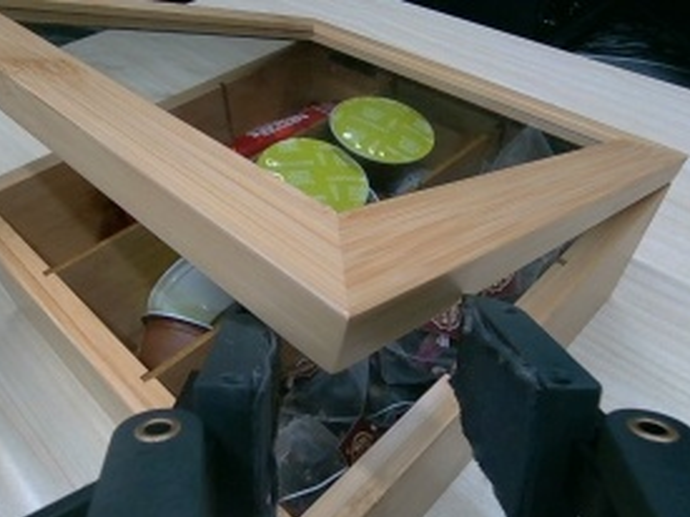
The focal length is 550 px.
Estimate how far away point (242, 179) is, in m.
0.102
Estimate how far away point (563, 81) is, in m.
0.458
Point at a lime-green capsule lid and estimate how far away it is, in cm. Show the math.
Location: (314, 166)
Opposite edges: (276, 143), (366, 198)
Size in pixels = √((366 - 276)² + (198 - 143)²) = 105 px
Actual size ≈ 5.1 cm
Distance = focal length · actual size / size in pixels = 550 · 5.1 / 105 = 26.7 cm
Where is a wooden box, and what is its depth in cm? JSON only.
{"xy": [141, 197], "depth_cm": 10.0}
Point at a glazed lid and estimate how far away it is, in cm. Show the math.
Location: (380, 129)
Opposite edges: (331, 113), (431, 146)
Size in pixels = √((431 - 331)² + (146 - 113)²) = 105 px
Actual size ≈ 5.3 cm
Distance = focal length · actual size / size in pixels = 550 · 5.3 / 105 = 27.8 cm
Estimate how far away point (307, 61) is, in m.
0.338
